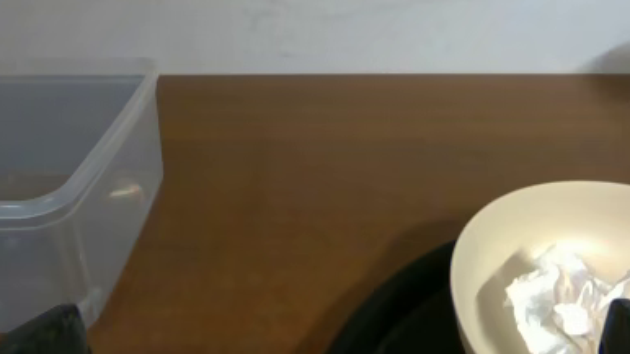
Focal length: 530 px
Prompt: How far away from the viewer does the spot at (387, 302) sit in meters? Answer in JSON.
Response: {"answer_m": 0.31}

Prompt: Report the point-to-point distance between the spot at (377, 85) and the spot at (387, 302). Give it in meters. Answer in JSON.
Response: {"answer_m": 0.34}

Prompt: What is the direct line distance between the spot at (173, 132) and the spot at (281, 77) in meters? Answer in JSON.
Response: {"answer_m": 0.16}

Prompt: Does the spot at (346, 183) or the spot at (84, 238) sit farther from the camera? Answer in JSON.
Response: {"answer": "spot at (346, 183)"}

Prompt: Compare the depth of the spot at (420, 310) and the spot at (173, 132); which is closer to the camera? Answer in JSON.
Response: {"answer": "spot at (420, 310)"}

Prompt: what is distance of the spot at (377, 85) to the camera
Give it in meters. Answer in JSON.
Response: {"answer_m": 0.59}

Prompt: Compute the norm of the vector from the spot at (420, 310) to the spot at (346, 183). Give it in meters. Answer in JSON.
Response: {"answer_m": 0.14}

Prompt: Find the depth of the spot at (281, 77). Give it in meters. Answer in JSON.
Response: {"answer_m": 0.61}

